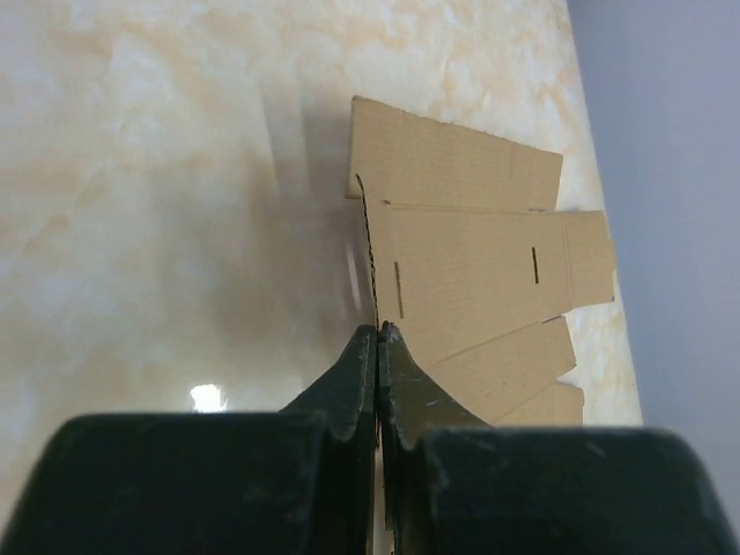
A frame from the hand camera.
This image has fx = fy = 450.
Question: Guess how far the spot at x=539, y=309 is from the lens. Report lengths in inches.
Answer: 13.8

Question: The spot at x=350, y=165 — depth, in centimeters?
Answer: 20.6

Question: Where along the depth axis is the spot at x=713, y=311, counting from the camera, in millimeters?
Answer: 457

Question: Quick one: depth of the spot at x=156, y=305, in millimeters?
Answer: 187

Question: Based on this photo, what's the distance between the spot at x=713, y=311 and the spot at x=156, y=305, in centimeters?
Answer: 51.4

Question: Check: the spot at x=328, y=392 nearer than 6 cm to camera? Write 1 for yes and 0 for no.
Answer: 0

